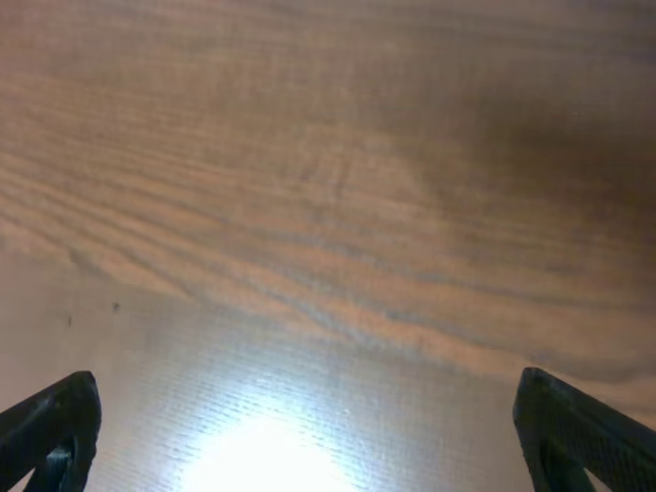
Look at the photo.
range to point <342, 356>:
10.3 inches
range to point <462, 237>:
10.1 inches
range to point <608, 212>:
9.6 inches
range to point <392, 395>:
10.0 inches
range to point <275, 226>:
11.0 inches
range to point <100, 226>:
11.9 inches
